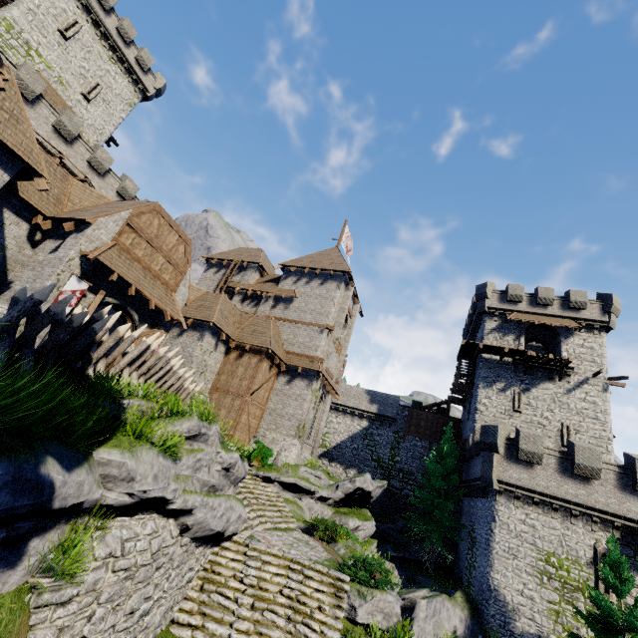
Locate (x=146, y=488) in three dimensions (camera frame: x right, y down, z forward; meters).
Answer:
(-3.83, 3.76, 7.06)

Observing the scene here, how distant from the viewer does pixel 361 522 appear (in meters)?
22.4

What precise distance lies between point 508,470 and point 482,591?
712 cm

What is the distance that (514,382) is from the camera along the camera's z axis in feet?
93.2

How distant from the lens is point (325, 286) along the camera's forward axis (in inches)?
1094

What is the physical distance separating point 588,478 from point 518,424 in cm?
742

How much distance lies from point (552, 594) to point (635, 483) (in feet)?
26.1

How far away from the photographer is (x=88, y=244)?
1338 centimetres

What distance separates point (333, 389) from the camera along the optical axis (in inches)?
1085

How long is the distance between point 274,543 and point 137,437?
29.6 ft

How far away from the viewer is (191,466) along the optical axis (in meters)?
9.40

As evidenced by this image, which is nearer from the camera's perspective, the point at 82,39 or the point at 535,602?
the point at 535,602

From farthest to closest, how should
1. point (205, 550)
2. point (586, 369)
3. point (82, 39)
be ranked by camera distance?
point (82, 39) → point (586, 369) → point (205, 550)

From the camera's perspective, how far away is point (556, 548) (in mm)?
18734

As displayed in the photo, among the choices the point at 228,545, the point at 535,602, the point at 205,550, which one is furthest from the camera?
the point at 535,602

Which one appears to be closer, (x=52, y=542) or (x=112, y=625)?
(x=52, y=542)

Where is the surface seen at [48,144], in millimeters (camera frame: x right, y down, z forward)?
(-20018, -12940, 23594)

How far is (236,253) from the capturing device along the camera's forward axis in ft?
109

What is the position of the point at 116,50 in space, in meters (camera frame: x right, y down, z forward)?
(-20.26, -26.83, 31.86)

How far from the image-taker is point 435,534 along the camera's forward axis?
25.1m

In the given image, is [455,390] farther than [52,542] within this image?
Yes

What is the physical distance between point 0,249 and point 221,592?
1560cm

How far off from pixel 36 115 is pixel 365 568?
3440cm
